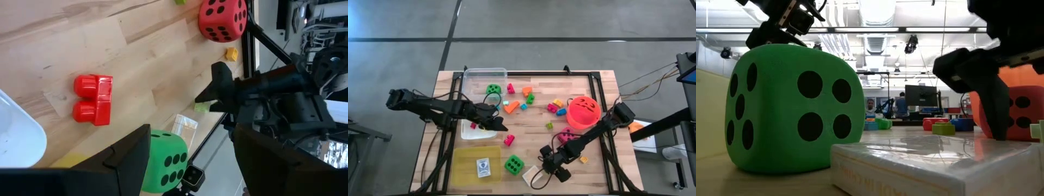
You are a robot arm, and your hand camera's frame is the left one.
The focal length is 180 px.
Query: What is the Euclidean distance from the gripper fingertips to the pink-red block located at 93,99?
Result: 15.4 centimeters
